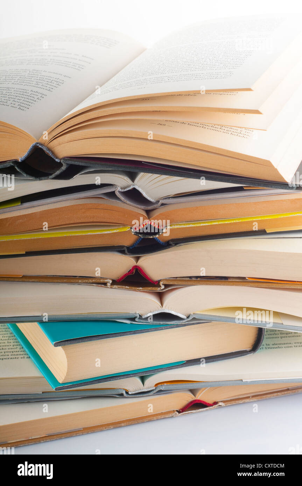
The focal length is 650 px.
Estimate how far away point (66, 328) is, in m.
0.40
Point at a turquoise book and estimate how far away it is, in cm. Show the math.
Location: (126, 348)
Edge pixels: (27, 352), (260, 340)
Apparent size = √((260 - 27)² + (352 - 340)²) = 233 px
Real size ≈ 15.0 cm
Distance = focal length · real size / apparent size = 650 · 15.0 / 233 = 41.8 cm
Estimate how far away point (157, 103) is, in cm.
35.8
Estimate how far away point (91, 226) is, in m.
0.41
